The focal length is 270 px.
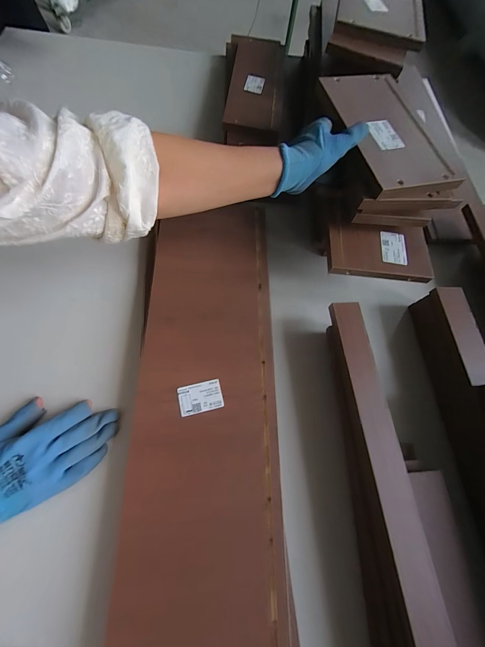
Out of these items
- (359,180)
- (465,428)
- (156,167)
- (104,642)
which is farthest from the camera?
(465,428)

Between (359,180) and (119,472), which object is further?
(359,180)

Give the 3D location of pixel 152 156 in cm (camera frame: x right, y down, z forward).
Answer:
(-8.6, -16.0, 26.4)

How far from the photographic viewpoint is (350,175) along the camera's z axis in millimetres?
432

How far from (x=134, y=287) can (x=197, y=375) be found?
0.716ft

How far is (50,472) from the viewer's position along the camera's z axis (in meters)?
0.349

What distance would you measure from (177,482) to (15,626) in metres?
0.218

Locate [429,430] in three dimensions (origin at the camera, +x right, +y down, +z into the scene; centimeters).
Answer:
(34.2, 19.7, 50.4)

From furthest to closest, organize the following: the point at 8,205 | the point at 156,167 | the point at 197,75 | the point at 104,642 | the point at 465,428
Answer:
1. the point at 197,75
2. the point at 465,428
3. the point at 104,642
4. the point at 156,167
5. the point at 8,205

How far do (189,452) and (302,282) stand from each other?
0.356m

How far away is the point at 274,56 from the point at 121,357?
0.887m

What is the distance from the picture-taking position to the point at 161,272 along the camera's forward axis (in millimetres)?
460

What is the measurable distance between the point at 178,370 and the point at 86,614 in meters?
0.290

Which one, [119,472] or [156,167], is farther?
[119,472]

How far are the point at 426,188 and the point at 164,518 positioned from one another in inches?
22.61

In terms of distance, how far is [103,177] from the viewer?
241 millimetres

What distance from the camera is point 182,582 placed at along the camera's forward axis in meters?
0.319

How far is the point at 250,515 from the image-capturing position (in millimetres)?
353

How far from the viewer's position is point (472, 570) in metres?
0.498

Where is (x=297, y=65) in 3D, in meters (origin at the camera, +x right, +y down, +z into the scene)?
(0.156, -0.740, 0.788)

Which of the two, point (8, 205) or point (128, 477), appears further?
point (128, 477)

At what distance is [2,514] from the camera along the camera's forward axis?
0.331 meters

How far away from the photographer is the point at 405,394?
51.6cm
